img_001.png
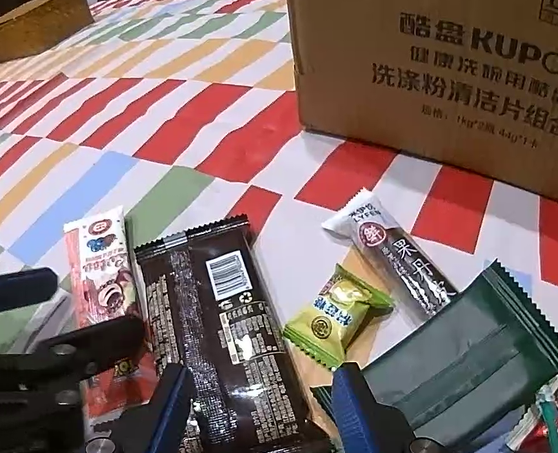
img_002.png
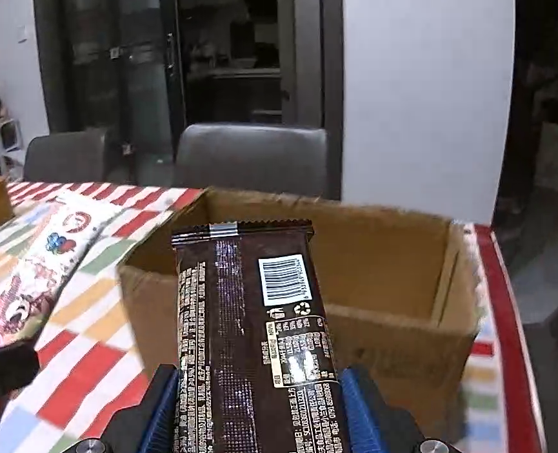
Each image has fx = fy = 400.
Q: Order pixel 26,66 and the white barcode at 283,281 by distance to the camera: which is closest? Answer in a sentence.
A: Comparing pixel 26,66 with the white barcode at 283,281, the nearer to the camera is the white barcode at 283,281.
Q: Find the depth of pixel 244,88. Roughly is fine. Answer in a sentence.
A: The depth of pixel 244,88 is 3494 millimetres.
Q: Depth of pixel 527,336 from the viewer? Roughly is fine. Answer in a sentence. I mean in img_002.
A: The camera sees pixel 527,336 at a depth of 704 millimetres.
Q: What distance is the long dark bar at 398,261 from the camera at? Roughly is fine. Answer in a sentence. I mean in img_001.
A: The z-distance from the camera to the long dark bar at 398,261 is 172 millimetres.
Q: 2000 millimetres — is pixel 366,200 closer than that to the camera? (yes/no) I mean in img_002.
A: yes
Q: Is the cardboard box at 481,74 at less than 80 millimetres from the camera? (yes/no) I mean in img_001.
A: no
